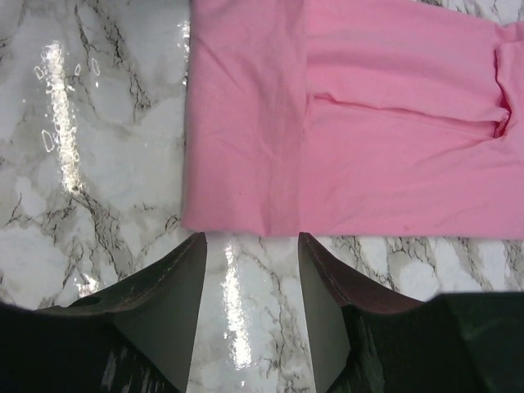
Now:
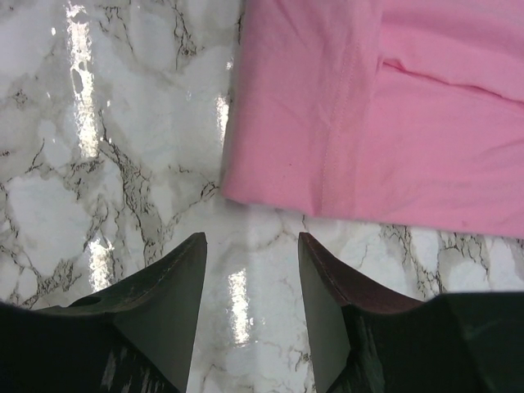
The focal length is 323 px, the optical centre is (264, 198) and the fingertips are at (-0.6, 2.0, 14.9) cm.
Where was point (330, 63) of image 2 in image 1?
[266, 103]
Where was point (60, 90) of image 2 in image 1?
[33, 150]
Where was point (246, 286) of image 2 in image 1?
[215, 305]
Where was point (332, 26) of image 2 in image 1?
[264, 73]
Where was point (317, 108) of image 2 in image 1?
[259, 142]
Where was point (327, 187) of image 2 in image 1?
[275, 209]
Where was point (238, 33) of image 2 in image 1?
[186, 85]
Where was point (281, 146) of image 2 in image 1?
[230, 179]
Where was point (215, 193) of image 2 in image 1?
[178, 224]
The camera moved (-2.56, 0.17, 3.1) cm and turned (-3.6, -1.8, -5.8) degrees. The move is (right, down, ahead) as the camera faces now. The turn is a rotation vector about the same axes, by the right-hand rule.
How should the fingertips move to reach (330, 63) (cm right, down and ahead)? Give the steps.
Match in image 1: (266, 103)
Lens distortion: small
Without the rotation = (266, 103) rotated by (3.6, 1.8, 5.8) degrees = (287, 82)
Parallax in x = 287 - 330 = -43 px
Pixels from centre = 287 - 264 = 23 px
Depth = (focal length * move right - pixels from centre * move ahead) / parallax = (323 * (-2.56) - 23 * 3.1) / (-43) = (-826.88 - 71.3) / (-43) = -898.18 / (-43) = 20.9 cm
Right of the camera = (x - centre x) * depth / focal length = (330 - 264) * 20.9 / 323 = 4.3 cm
Down from the camera = (y - centre y) * depth / focal length = (63 - 198) * 20.9 / 323 = -8.7 cm
From the fingertips = (right, down, depth) - fingertips = (4.3, -8.7, 20.9) - (-0.6, 2.0, 14.9) = (4.9, -10.7, 6.0) cm
Would the fingertips close on that exact spot? no
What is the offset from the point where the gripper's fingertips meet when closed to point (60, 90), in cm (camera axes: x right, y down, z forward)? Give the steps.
Match in image 1: (33, 150)
Lens distortion: small
Without the rotation = (33, 150) rotated by (3.6, 1.8, 5.8) degrees = (52, 108)
Parallax in y = 108 - 90 = 18 px
Pixels from centre = 108 - 198 = -90 px
Depth = (focal length * move down - pixels from centre * move ahead) / parallax = (323 * 0.17 - (-90) * 3.1) / 18 = (54.91 - (-279)) / 18 = 333.91 / 18 = 18.6 cm
Right of the camera ≈ -11.9 cm
Down from the camera ≈ -6.3 cm
From the fingertips = (right, down, depth) - fingertips = (-11.9, -6.3, 18.6) - (-0.6, 2.0, 14.9) = (-11.3, -8.3, 3.7) cm
Would the fingertips close on that exact spot? no
